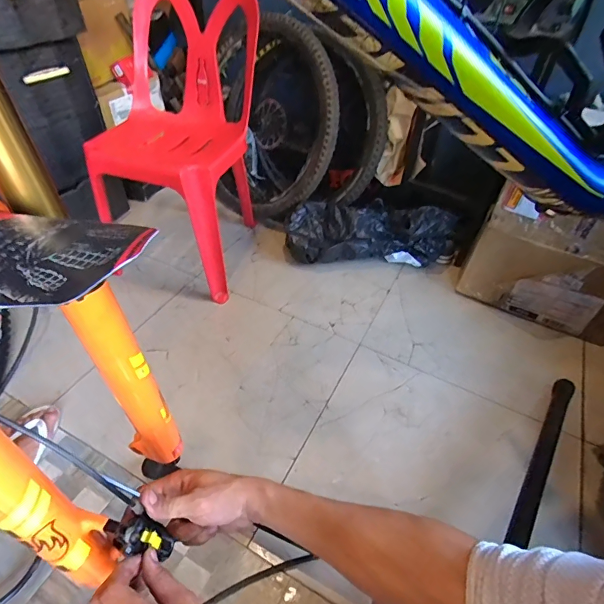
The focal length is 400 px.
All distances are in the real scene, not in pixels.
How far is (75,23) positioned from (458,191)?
48.44 inches

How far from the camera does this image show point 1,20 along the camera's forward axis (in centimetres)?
97.4

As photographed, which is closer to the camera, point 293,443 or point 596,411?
point 293,443

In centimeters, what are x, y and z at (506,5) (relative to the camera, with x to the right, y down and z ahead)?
(55.0, -79.8, 108.2)

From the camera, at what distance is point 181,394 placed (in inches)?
40.94

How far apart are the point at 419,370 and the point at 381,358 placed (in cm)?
11.0

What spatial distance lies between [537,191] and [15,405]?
1160 millimetres

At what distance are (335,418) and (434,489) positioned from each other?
10.69 inches

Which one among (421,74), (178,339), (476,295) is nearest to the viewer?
(421,74)

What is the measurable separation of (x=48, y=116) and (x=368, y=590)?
1.442m

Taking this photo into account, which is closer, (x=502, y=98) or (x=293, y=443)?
(x=502, y=98)

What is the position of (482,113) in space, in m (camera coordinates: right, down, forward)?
(0.116, -0.122, 0.259)

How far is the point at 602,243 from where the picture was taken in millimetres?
1032

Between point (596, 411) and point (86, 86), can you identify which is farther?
point (86, 86)

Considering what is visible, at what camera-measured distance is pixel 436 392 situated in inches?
42.92

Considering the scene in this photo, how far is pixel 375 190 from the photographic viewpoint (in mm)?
1672

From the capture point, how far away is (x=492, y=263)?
1315 millimetres

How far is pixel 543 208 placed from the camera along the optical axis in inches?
13.82

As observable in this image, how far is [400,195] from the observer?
1.601m

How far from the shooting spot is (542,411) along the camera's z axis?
3.393ft

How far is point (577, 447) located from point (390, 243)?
795 mm

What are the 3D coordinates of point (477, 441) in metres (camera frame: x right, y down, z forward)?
(0.432, 0.344, 0.990)

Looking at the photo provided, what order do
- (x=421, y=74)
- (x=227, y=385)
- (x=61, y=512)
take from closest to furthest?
(x=421, y=74), (x=61, y=512), (x=227, y=385)
